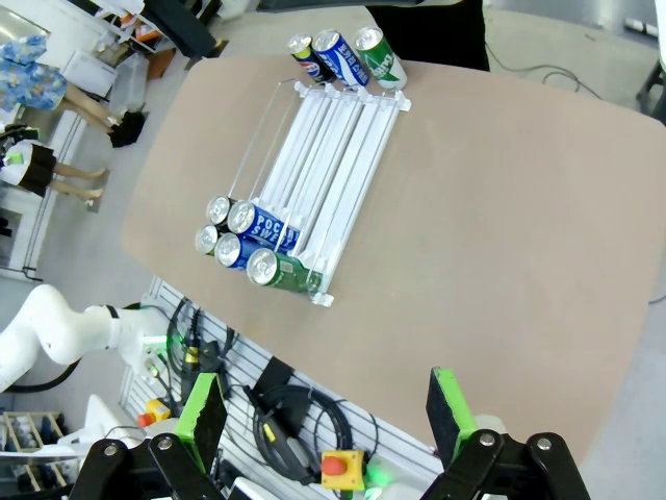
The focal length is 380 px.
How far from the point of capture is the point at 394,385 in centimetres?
54.5

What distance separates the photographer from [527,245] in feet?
1.62

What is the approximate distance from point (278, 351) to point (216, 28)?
2.89 meters

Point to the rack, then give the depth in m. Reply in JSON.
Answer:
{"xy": [333, 156], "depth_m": 0.663}

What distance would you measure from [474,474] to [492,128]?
1.890 ft

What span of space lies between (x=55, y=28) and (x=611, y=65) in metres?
4.43

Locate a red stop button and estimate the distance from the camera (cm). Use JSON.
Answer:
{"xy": [335, 465], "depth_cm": 62.8}

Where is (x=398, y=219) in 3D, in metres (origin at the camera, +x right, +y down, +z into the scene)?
(0.101, -0.065, 0.592)

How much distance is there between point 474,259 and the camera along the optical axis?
0.53 metres

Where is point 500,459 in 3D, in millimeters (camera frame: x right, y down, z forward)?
(45, 55, 87)

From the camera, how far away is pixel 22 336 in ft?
2.13

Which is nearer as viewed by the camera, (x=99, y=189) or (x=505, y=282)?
(x=505, y=282)

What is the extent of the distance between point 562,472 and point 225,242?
53.9 cm

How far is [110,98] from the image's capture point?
2.87m

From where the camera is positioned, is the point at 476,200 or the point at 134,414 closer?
the point at 476,200

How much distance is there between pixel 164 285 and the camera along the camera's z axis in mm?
1035

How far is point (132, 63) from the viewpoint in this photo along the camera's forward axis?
9.106ft

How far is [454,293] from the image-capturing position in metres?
0.53

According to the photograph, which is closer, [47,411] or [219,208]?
[219,208]
